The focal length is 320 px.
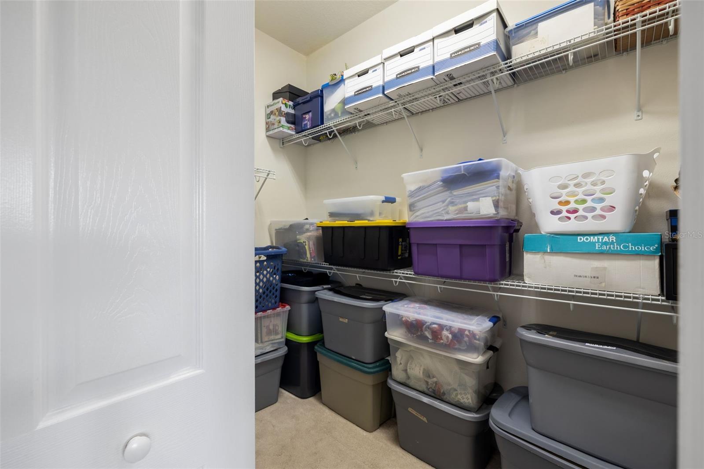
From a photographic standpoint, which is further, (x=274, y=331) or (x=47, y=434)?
(x=274, y=331)

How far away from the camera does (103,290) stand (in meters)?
0.42

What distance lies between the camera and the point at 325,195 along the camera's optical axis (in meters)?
2.58

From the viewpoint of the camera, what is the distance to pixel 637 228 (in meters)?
1.32

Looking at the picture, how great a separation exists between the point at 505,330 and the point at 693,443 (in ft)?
5.24

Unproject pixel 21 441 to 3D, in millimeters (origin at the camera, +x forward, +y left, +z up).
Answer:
(352, 369, -231)

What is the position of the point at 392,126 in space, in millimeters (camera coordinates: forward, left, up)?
(2148, -277, 739)

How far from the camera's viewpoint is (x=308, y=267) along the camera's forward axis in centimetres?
240

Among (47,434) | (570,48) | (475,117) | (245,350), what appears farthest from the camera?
(475,117)

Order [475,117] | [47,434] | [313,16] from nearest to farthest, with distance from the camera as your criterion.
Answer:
[47,434]
[475,117]
[313,16]

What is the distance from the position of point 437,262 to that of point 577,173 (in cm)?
67

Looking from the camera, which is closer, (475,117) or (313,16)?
(475,117)

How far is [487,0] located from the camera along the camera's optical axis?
1.70 meters

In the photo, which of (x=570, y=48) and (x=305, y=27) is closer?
(x=570, y=48)

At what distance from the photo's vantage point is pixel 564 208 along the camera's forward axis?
1.21 meters

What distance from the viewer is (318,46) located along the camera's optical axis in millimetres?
2592

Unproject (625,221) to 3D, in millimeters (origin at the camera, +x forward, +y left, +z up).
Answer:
(1108, -961, 46)

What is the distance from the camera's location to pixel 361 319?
1.73 meters

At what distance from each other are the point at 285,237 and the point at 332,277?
0.47 metres

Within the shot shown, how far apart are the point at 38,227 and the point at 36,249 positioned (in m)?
0.03

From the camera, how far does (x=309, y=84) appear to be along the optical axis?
2.75m

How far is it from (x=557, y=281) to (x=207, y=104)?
131 centimetres

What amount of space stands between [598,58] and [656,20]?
261 mm
